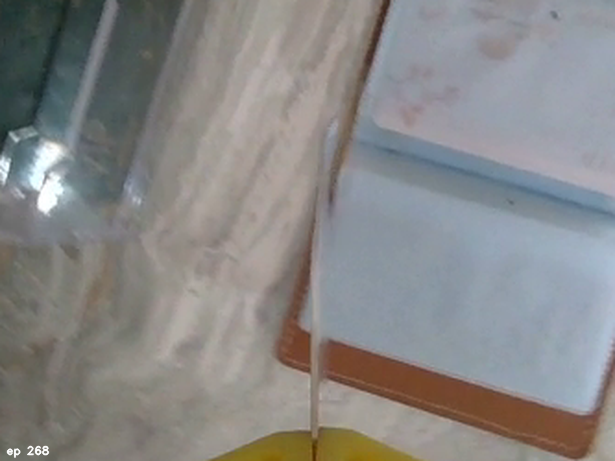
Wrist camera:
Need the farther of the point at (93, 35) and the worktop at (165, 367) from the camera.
the worktop at (165, 367)
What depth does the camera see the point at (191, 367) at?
~26.1 cm
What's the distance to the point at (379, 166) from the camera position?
~22.9 cm
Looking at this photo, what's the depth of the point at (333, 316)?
~23.8 cm
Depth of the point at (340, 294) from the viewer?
~23.6 cm
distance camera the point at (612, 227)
~22.3 cm
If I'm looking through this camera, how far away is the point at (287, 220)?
~24.7 cm
